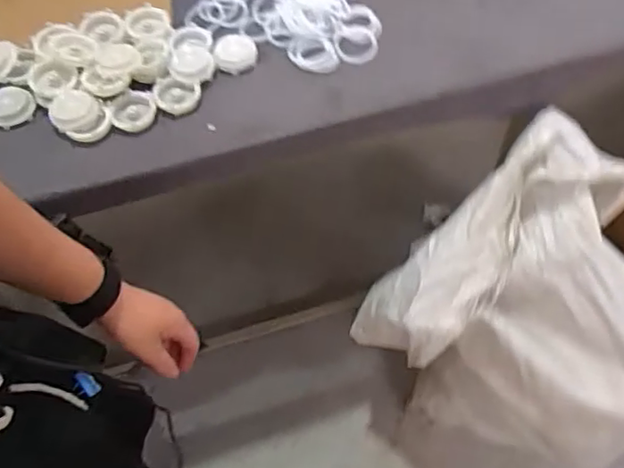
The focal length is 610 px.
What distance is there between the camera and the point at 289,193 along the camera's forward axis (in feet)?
5.108

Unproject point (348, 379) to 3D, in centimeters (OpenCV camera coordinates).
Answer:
(8.0, 31.6, 131.9)

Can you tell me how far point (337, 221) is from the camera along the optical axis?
156.1 cm

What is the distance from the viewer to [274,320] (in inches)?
54.16

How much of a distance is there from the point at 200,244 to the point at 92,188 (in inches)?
30.82

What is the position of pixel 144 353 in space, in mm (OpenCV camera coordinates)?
(-158, 113, 580)

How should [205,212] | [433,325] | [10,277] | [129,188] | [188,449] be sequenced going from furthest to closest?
1. [205,212]
2. [188,449]
3. [433,325]
4. [129,188]
5. [10,277]

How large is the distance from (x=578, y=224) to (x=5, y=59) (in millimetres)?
803

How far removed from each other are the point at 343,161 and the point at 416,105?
2.546 ft

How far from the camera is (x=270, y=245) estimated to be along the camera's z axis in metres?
1.550

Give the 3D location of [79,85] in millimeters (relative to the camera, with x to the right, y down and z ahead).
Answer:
(-295, -189, 784)

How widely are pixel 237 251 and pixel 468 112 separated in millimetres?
844

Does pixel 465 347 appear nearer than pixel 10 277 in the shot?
No

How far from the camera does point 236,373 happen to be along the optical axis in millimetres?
1328

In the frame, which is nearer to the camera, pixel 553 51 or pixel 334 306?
pixel 553 51

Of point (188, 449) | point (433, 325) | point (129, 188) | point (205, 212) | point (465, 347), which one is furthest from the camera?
point (205, 212)

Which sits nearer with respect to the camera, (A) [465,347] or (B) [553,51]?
(B) [553,51]

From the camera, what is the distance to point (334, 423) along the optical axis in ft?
4.246

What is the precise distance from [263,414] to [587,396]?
69.4 cm

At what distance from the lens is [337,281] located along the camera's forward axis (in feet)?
5.038

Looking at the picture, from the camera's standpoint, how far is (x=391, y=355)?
1324 millimetres

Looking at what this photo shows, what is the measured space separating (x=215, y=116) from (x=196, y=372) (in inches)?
27.94

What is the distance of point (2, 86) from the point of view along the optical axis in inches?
31.82
